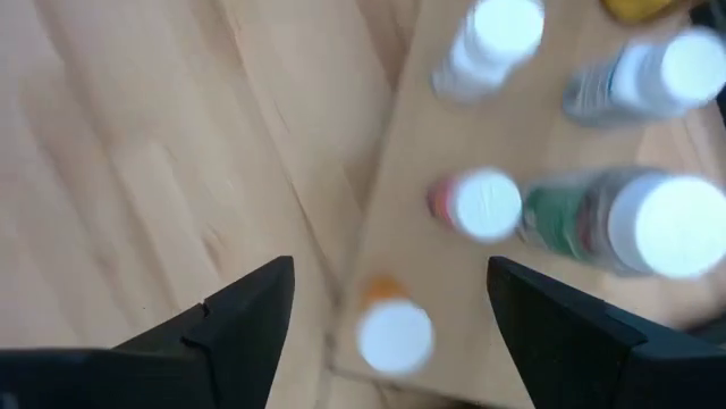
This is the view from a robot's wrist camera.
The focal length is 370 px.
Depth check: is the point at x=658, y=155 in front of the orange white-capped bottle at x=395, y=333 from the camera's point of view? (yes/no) No
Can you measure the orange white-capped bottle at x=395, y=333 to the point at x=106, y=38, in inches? 13.0 in
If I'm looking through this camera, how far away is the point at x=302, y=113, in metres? 0.318 m
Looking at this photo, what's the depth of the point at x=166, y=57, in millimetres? 310 mm
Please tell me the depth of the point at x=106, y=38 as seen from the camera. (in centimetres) 30.7 cm
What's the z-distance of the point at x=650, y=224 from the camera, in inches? 6.9 in
